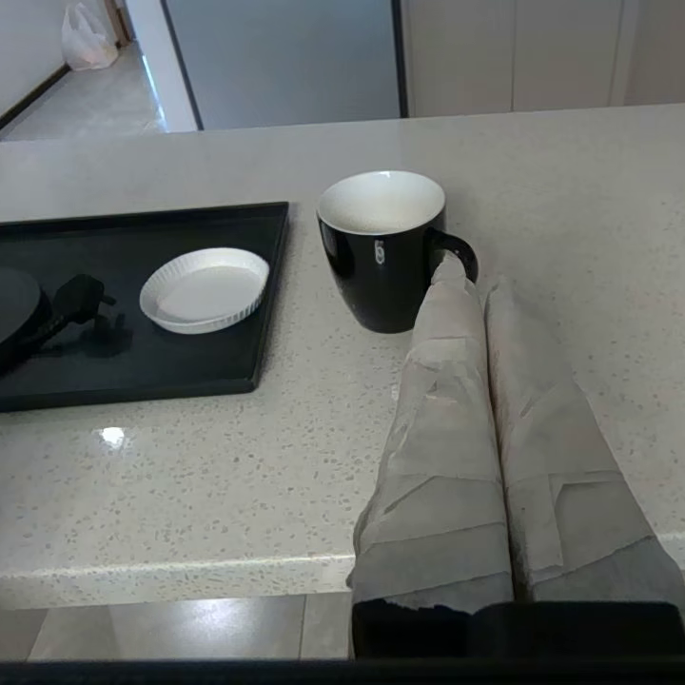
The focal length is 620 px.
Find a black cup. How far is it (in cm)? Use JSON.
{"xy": [399, 196], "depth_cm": 42.0}
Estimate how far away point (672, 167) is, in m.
0.573
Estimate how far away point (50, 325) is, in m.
0.428
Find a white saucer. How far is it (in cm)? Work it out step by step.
Pixel: (200, 296)
Edge pixels: (141, 291), (263, 291)
Apparent size = 263 - 141 = 122 px
True size ≈ 9.0 cm
Distance = focal length · true size / apparent size = 620 · 9.0 / 122 = 45.7 cm
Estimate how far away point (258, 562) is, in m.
0.301
